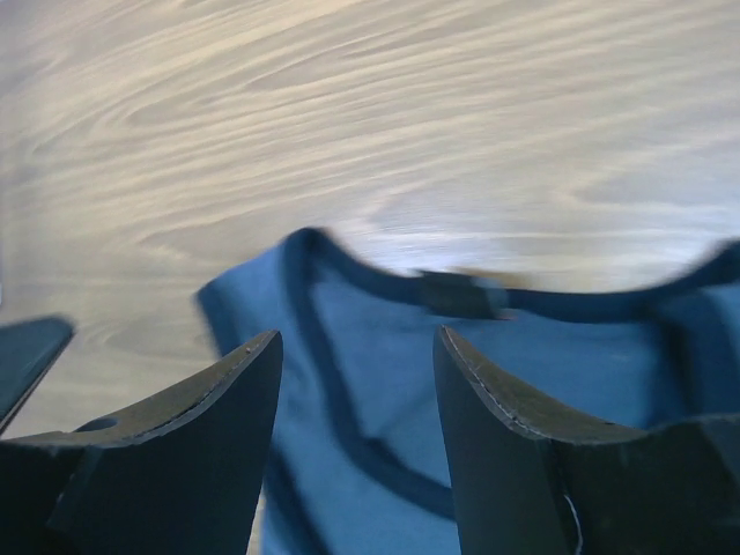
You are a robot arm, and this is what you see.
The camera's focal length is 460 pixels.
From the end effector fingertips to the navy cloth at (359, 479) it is 15 centimetres.
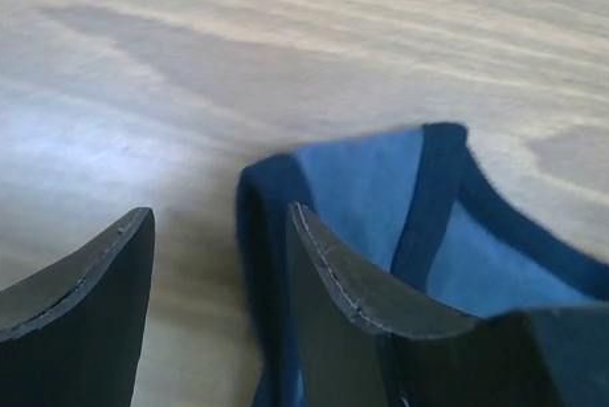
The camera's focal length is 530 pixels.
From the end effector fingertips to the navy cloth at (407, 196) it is 7 centimetres.
